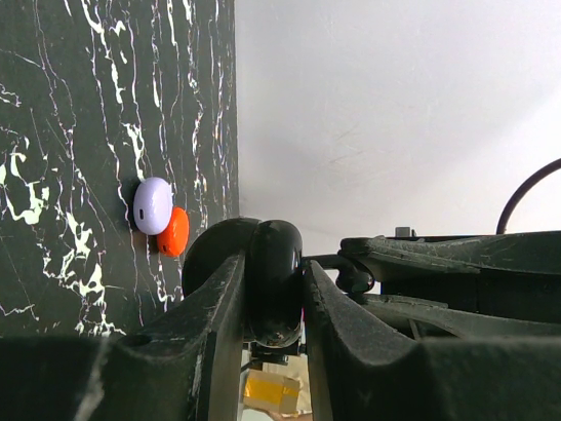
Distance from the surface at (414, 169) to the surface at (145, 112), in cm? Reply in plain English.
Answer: About 56.1 centimeters, straight-line.
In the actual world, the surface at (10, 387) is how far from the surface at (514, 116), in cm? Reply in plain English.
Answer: Just about 80.9 centimeters.
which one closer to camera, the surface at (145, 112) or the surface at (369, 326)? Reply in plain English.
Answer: The surface at (369, 326), it seems.
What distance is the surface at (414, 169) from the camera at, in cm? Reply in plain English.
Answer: Depth: 76.3 centimeters.
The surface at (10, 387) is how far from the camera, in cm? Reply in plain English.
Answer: Roughly 3.1 centimeters from the viewpoint.
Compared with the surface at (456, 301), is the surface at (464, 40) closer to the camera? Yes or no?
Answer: no
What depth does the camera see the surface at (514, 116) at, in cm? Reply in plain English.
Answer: 69.5 centimeters, roughly.
